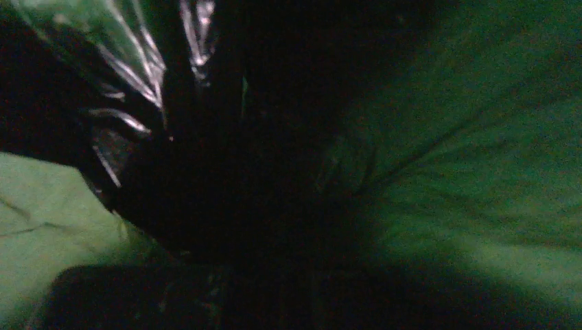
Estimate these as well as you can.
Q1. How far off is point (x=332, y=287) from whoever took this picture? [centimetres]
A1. 3.2 centimetres

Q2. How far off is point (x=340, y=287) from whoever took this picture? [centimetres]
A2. 3.2 centimetres

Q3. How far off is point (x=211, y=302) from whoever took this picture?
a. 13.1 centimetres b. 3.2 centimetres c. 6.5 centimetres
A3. b

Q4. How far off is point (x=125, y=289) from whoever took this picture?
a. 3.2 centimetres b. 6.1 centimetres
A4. a

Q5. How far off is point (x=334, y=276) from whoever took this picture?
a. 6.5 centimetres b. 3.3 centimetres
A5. b

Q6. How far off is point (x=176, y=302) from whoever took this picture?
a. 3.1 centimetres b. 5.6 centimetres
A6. a

